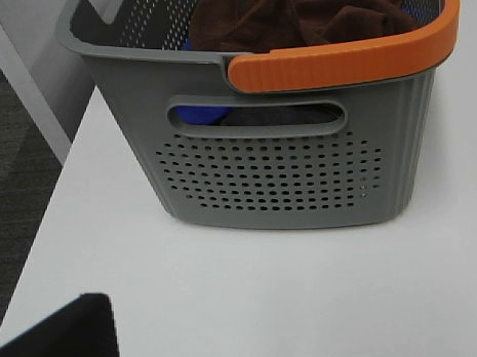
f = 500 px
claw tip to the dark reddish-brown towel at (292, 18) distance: 40.1 cm
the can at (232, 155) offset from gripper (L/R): Not found
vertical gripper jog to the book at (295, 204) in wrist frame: Book not found
